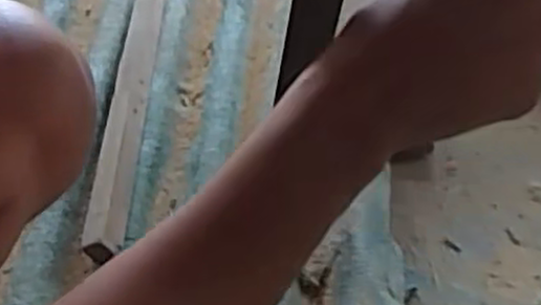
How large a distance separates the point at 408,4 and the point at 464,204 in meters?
0.867

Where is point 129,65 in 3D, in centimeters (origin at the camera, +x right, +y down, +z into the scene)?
(-18.4, -11.4, 101.5)

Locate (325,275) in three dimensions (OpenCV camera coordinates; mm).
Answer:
(57, 129, 852)

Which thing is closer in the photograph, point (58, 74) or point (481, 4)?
point (481, 4)

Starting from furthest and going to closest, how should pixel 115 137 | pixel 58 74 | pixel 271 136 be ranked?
pixel 115 137 → pixel 58 74 → pixel 271 136

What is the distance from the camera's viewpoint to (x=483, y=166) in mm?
1245

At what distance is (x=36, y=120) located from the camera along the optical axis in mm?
446

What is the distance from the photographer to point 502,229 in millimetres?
1172

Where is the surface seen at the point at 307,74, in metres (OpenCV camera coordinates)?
(0.017, -0.036, 0.366)

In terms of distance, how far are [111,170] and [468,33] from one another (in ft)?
1.954

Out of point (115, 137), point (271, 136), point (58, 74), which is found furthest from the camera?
point (115, 137)

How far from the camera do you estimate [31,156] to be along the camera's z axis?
1.480ft

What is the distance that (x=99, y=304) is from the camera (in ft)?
1.138

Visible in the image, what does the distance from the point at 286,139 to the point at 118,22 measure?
778 millimetres

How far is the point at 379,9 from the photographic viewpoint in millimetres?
372

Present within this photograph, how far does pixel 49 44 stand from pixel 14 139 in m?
0.060

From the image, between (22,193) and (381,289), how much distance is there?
0.470 metres

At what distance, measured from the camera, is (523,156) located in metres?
1.261

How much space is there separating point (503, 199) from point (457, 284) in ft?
0.587

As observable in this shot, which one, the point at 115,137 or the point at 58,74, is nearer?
the point at 58,74

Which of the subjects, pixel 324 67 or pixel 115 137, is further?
pixel 115 137

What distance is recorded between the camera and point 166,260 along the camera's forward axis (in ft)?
1.140

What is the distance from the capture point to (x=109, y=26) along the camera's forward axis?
3.530 feet
